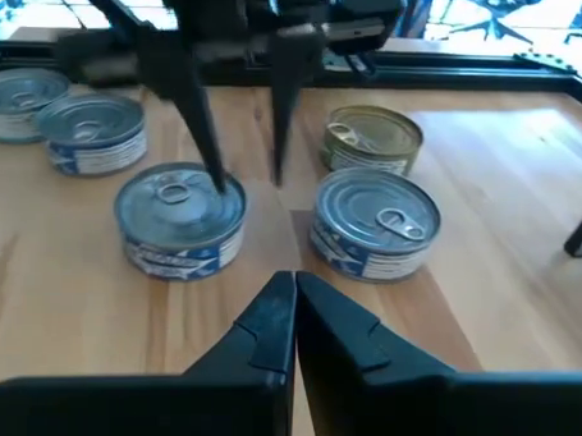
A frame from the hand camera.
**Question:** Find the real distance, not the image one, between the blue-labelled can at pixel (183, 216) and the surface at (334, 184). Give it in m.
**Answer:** approx. 0.109 metres

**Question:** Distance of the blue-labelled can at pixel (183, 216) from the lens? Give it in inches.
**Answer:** approx. 10.1 inches

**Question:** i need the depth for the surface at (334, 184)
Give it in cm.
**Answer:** approx. 29.9 centimetres

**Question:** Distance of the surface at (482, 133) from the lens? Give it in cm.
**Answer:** approx. 45.2 centimetres

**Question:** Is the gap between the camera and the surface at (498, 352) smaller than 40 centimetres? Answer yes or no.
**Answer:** yes

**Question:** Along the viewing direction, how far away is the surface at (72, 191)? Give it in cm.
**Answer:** approx. 30.6 centimetres

